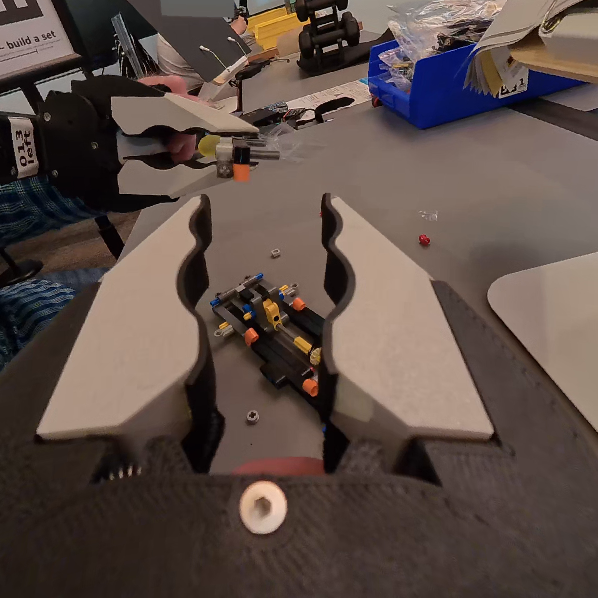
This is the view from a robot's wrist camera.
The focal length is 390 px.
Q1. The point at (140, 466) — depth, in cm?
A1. approx. 7.0 cm

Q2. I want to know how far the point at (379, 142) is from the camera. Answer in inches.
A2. approx. 22.7 in

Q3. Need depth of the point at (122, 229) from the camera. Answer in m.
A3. approx. 2.141 m

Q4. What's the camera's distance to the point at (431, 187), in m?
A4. approx. 0.443 m

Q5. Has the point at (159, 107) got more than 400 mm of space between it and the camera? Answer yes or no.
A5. no

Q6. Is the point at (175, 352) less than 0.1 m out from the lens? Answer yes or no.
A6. yes

